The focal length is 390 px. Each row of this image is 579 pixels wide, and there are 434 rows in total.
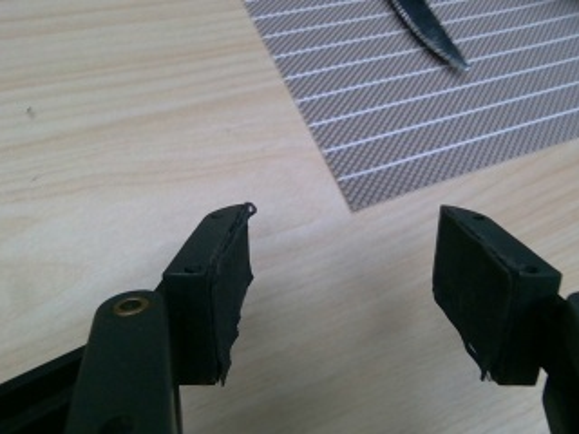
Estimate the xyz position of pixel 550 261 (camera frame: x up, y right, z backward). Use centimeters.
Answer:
(-1.5, 8.6, -12.4)

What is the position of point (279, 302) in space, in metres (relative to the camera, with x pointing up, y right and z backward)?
(-0.025, -0.003, -0.115)

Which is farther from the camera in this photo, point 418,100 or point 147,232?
point 418,100

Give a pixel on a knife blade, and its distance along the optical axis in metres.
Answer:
[431, 37], 0.167 metres

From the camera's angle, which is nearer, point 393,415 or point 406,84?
point 393,415

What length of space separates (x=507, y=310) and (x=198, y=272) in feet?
0.186

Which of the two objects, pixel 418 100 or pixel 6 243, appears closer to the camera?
pixel 6 243

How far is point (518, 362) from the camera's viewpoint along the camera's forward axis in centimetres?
7.1

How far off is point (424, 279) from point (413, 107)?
0.232 feet

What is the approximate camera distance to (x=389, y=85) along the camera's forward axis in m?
0.157

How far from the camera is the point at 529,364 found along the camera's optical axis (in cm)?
7.1

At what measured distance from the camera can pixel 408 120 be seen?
0.149 m

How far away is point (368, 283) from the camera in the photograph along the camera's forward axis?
0.119 m

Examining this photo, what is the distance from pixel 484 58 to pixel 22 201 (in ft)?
0.610

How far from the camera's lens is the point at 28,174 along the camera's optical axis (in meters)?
0.133

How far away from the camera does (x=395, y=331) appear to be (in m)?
0.112

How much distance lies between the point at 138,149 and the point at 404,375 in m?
0.112

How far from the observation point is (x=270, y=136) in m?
0.143
